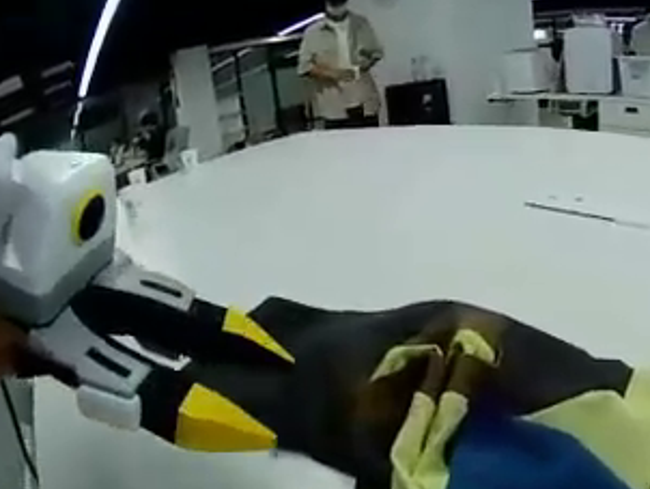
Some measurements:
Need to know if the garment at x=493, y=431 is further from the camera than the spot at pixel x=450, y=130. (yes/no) no
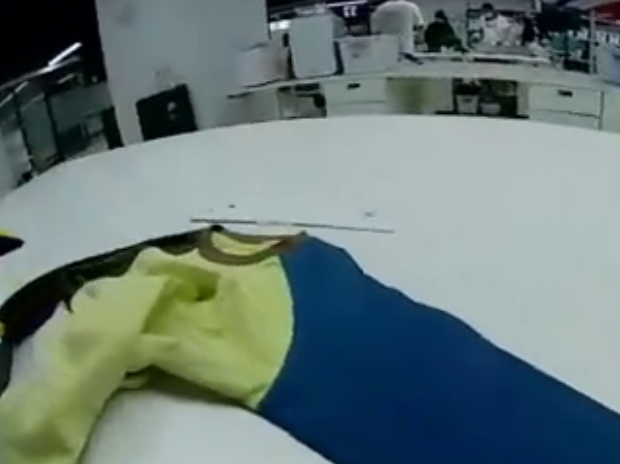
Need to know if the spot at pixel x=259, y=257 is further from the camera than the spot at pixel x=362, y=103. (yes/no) no
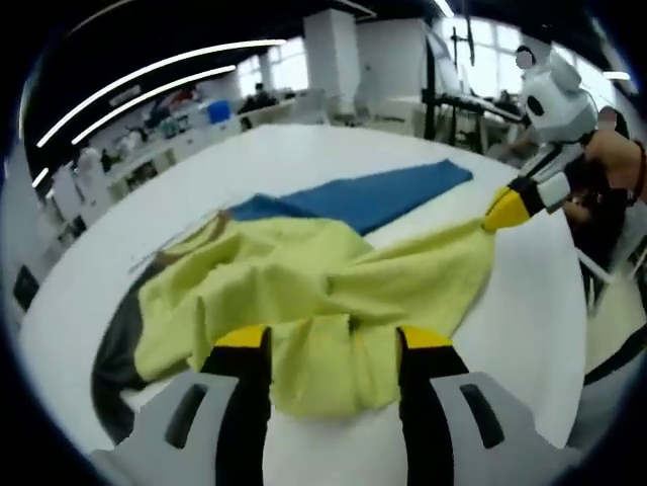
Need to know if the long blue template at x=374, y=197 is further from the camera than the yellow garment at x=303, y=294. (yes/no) yes
